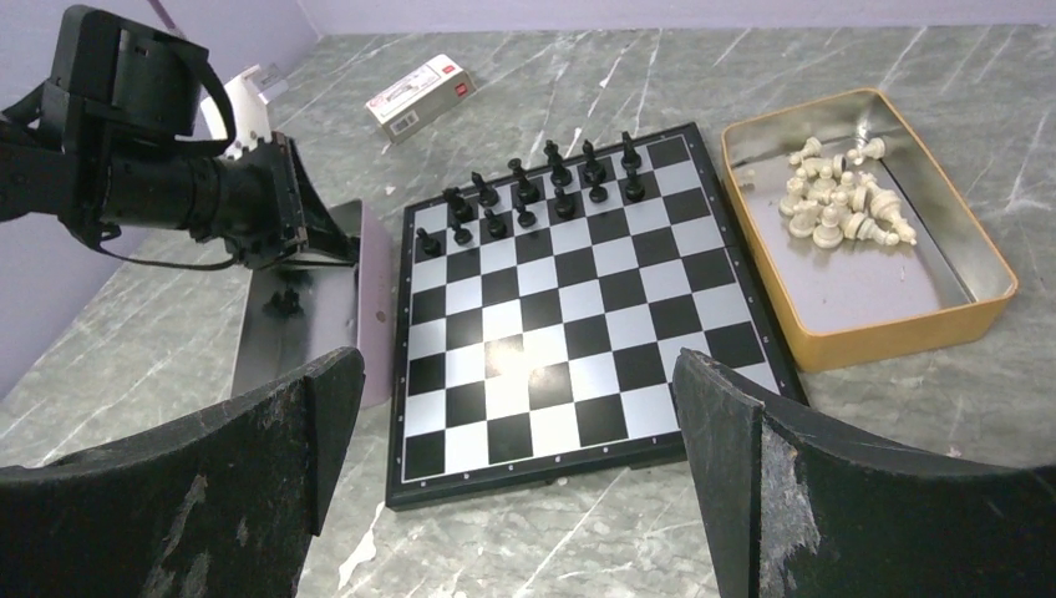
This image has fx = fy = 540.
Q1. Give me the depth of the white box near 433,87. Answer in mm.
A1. 596mm

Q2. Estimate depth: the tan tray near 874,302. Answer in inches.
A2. 14.1in

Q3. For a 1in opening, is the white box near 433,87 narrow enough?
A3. Nope

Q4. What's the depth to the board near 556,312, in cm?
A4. 40.9cm

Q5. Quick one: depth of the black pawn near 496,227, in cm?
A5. 46.7cm

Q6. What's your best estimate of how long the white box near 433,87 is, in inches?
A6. 4.4in

